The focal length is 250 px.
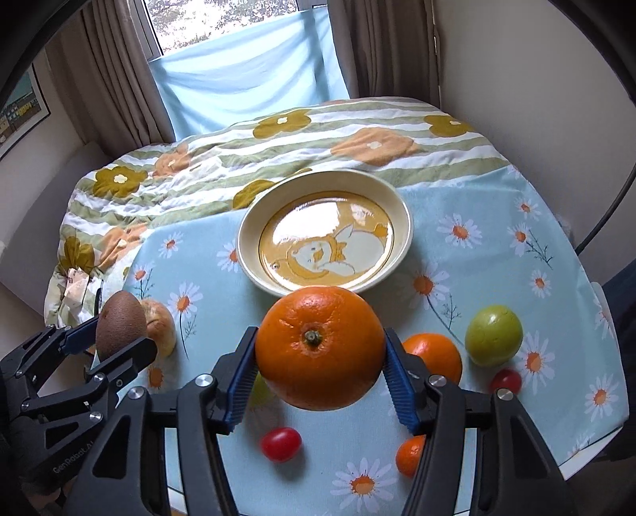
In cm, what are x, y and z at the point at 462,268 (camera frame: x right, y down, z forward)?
(16.0, -0.3, 23.8)

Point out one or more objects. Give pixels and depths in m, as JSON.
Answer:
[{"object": "kiwi", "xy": [119, 326], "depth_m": 0.110}, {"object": "apple", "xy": [159, 326], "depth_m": 0.209}, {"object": "flowered quilt", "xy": [199, 171], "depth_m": 0.835}, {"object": "green fruit", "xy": [493, 335], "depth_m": 0.151}]

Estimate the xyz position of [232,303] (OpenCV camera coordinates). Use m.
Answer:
(-0.098, 0.036, 0.264)

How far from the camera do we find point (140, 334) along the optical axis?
12.0 cm

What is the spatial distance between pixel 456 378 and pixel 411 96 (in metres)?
1.504

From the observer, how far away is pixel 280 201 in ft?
1.052

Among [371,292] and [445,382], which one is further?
[371,292]

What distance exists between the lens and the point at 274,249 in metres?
0.288

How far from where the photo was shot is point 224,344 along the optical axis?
23.8 centimetres

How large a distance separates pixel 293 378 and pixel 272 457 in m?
0.133

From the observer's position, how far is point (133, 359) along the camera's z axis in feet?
0.355

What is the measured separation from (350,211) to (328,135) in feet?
2.178

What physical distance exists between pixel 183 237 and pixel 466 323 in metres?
0.404

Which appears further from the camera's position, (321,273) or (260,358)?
(321,273)

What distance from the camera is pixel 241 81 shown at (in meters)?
1.055

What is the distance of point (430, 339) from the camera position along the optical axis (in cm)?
16.1

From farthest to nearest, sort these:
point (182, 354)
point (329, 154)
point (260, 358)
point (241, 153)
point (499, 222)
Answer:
point (241, 153), point (329, 154), point (499, 222), point (182, 354), point (260, 358)

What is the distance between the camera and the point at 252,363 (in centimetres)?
9.5
